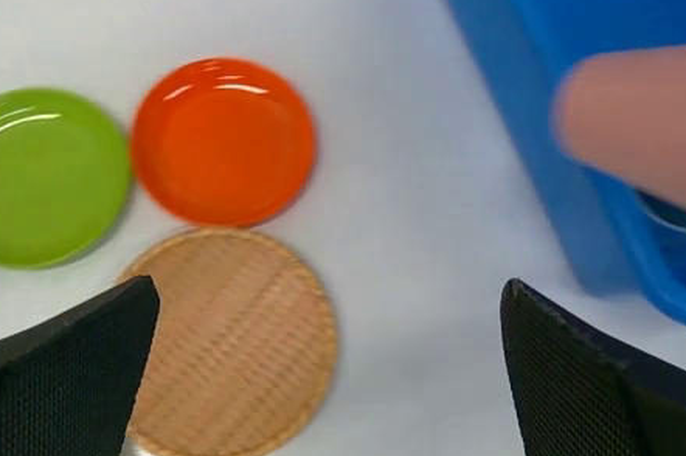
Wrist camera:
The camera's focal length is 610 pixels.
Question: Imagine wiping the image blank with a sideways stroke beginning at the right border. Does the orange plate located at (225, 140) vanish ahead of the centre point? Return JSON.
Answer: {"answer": "no"}

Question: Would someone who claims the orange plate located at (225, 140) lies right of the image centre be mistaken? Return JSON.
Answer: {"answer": "yes"}

